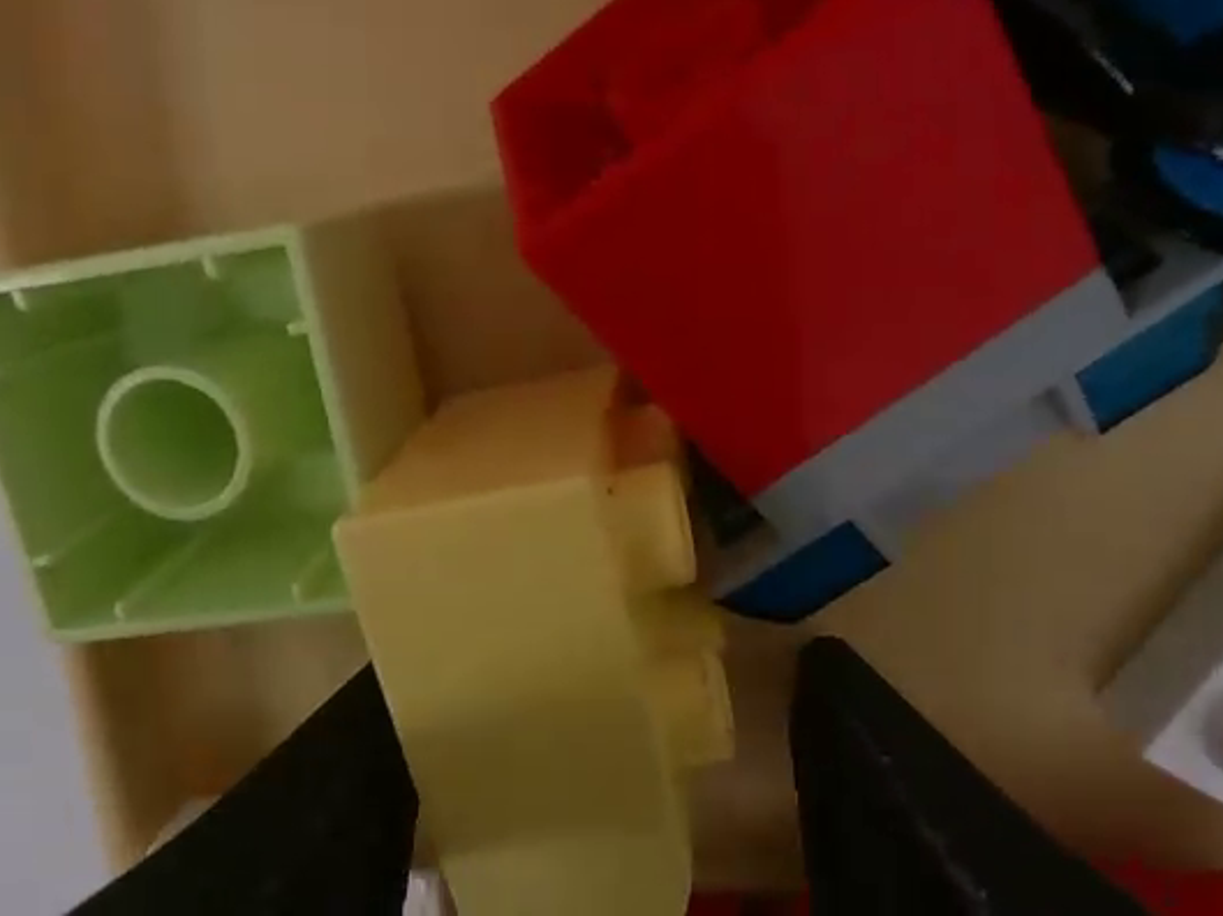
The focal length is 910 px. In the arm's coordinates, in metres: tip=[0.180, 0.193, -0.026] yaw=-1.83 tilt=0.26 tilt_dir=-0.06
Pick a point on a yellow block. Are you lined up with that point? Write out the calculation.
Yellow block: pixel (516, 662)
Spot straight below the gripper: (611, 697)
Gap right in the image ≈ -0.005 m
Gap up in the image ≈ 0.018 m
Image right, in the arm's axes = (cos(yaw), sin(yaw)) = (cos(-1.83), sin(-1.83)) = (-0.256, -0.967)
Image up, in the arm's axes = (-sin(yaw), cos(yaw)) = (0.967, -0.256)
Move = gap right × image right + gap up × image up = -0.005 × (-0.256, -0.967) + 0.018 × (0.967, -0.256) = (0.019, 0.000) m
Goal = tip + move = (0.180, 0.193) + (0.019, 0.000) = (0.199, 0.193) m
Distance to move = √(0.019² + 0.000²) = 0.019 m
Lined up (within 0.02 m)? 0.019 < 0.02, so yes
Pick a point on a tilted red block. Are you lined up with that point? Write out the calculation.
Tilted red block: pixel (842, 197)
Spot straight below the gripper: (611, 697)
Gap right in the image ≈ 0.017 m
Gap up in the image ≈ 0.052 m
Image right, in the arm's axes = (cos(yaw), sin(yaw)) = (cos(-1.83), sin(-1.83)) = (-0.256, -0.967)
Image up, in the arm's axes = (-sin(yaw), cos(yaw)) = (0.967, -0.256)
Move = gap right × image right + gap up × image up = 0.017 × (-0.256, -0.967) + 0.052 × (0.967, -0.256) = (0.046, -0.030) m
Goal = tip + move = (0.180, 0.193) + (0.046, -0.030) = (0.226, 0.163) m
Distance to move = √(0.046² + (-0.030)²) = 0.055 m
Lined up (within 0.02 m)? 0.055 ≥ 0.02, so no
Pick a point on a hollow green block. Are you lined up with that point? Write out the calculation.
Hollow green block: pixel (174, 445)
Spot straight below the gripper: (611, 697)
Gap right in the image ≈ -0.039 m
Gap up in the image ≈ 0.030 m
Image right, in the arm's axes = (cos(yaw), sin(yaw)) = (cos(-1.83), sin(-1.83)) = (-0.256, -0.967)
Image up, in the arm's axes = (-sin(yaw), cos(yaw)) = (0.967, -0.256)
Move = gap right × image right + gap up × image up = -0.039 × (-0.256, -0.967) + 0.030 × (0.967, -0.256) = (0.039, 0.030) m
Goal = tip + move = (0.180, 0.193) + (0.039, 0.030) = (0.219, 0.223) m
Distance to move = √(0.039² + 0.030²) = 0.049 m
Lined up (within 0.02 m)? 0.049 ≥ 0.02, so no
